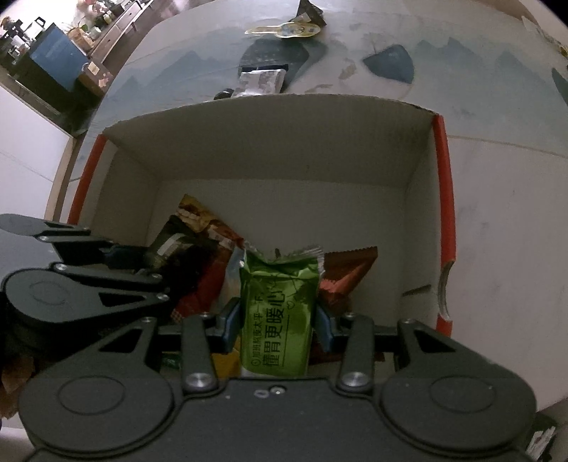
<question>does pixel column 304, row 310 sit closer to the lens than pixel column 197, row 128 does</question>
<answer>yes</answer>
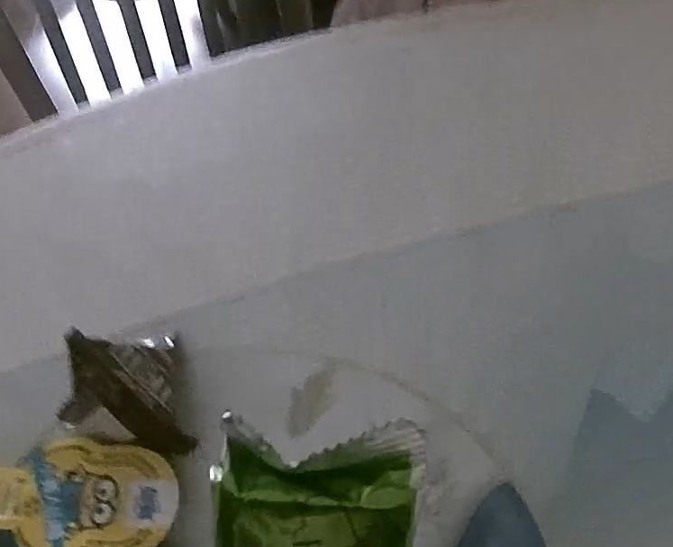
<question>does pixel column 416, row 113 sit closer to the lens than pixel column 321, row 41 does</question>
<answer>yes</answer>
